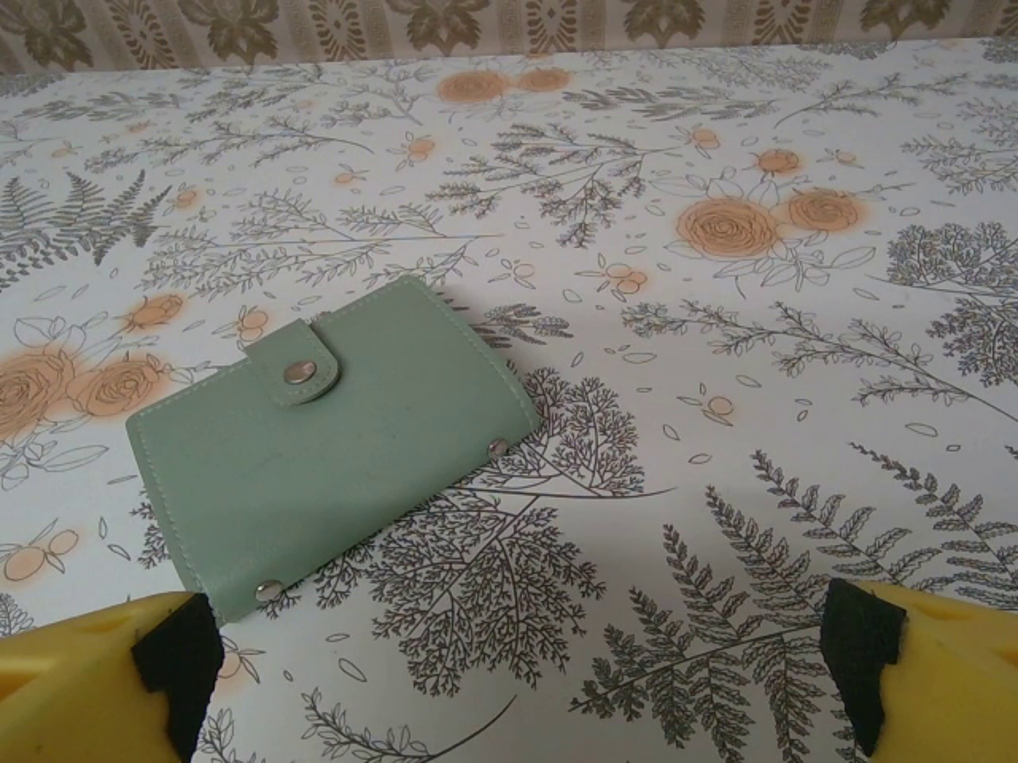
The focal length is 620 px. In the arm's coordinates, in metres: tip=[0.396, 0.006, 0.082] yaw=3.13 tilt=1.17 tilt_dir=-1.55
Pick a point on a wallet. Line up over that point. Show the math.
Wallet: pixel (352, 414)
Going straight down, the gripper lands at: (544, 726)
Error right in the picture: about -0.052 m
Error up in the picture: about 0.081 m
Picture right, in the arm's axes = (cos(yaw), sin(yaw)) = (cos(3.13), sin(3.13)) = (-1.000, 0.012)
Picture up, in the arm's axes = (-sin(yaw), cos(yaw)) = (-0.012, -1.000)
Move = error right * picture right + error up * picture up = -0.052 * (-1.000, 0.012) + 0.081 * (-0.012, -1.000) = (0.051, -0.082) m
Target = tip + move = (0.396, 0.006) + (0.051, -0.082) = (0.447, -0.076) m
Length of the move = sqrt(0.051^2 + (-0.082)^2) = 0.097 m
Already lined up (within 0.02 m)? 0.097 >= 0.02, so no
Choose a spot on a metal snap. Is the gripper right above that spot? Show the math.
Metal snap: pixel (298, 372)
Going straight down, the gripper lands at: (544, 726)
Error right in the picture: about -0.070 m
Error up in the picture: about 0.095 m
Picture right, in the arm's axes = (cos(yaw), sin(yaw)) = (cos(3.13), sin(3.13)) = (-1.000, 0.012)
Picture up, in the arm's axes = (-sin(yaw), cos(yaw)) = (-0.012, -1.000)
Move = error right * picture right + error up * picture up = -0.070 * (-1.000, 0.012) + 0.095 * (-0.012, -1.000) = (0.069, -0.096) m
Target = tip + move = (0.396, 0.006) + (0.069, -0.096) = (0.465, -0.090) m
Length of the move = sqrt(0.069^2 + (-0.096)^2) = 0.118 m
Lined up (within 0.02 m)? 0.118 >= 0.02, so no
